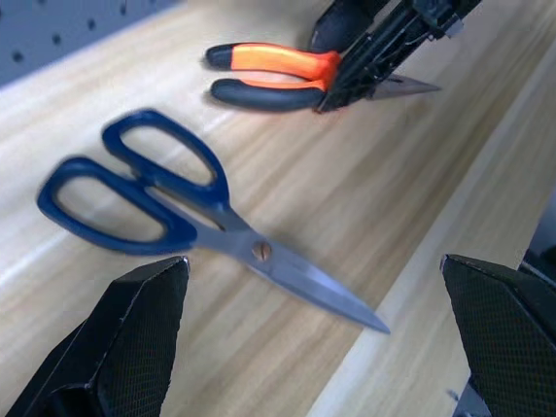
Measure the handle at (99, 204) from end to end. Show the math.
True size ≈ 7.9 cm
Opposite edges: (48, 180), (189, 247)
Apparent size = √((189 - 48)² + (247 - 180)²) = 156 px
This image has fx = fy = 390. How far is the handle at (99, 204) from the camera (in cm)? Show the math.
Depth = focal length × true size / apparent size = 390 × 7.9 / 156 = 19.8 cm
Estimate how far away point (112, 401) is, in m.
0.06
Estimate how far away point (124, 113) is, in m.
0.23
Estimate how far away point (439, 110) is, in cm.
27.4
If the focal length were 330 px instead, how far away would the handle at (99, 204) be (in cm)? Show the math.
Depth = focal length × true size / apparent size = 330 × 7.9 / 156 = 16.7 cm
